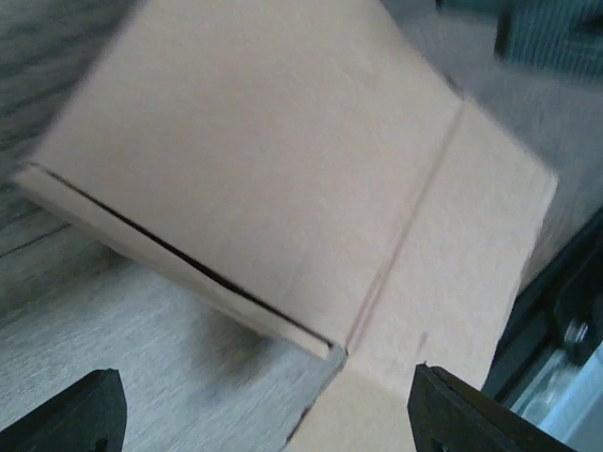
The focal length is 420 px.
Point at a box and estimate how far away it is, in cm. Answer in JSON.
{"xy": [272, 183], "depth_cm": 12.1}
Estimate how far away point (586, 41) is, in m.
0.112
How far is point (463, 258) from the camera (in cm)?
15.2
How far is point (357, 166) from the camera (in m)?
0.133
